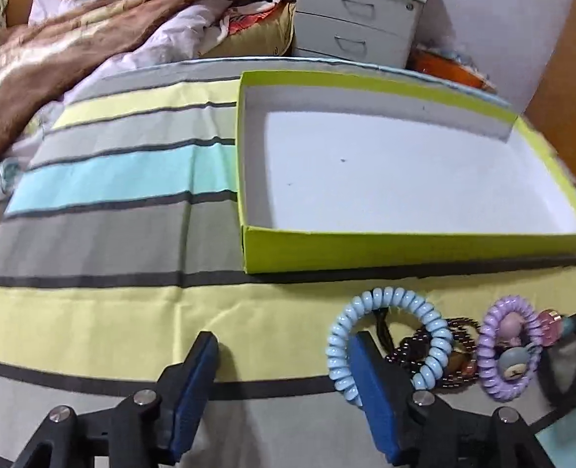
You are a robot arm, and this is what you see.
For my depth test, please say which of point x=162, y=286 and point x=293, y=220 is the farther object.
Probably point x=293, y=220.
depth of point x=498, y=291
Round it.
Somewhere near 15 centimetres.
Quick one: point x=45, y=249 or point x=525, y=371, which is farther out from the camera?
Point x=45, y=249 is deeper.
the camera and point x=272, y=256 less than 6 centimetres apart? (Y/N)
N
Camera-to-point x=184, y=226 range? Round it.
It's about 15 centimetres away.
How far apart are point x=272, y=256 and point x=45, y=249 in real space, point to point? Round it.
Close to 14 centimetres.
